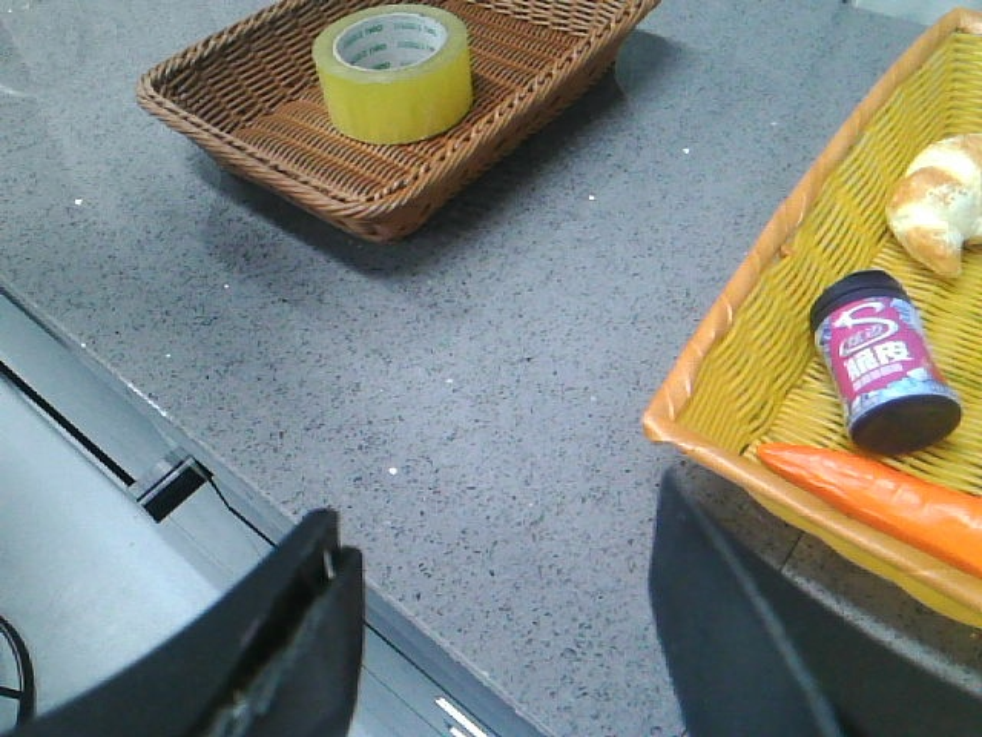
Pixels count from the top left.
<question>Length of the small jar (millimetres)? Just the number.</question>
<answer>87</answer>
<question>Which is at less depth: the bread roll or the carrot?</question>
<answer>carrot</answer>
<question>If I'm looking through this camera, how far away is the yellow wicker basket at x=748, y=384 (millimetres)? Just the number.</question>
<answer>363</answer>
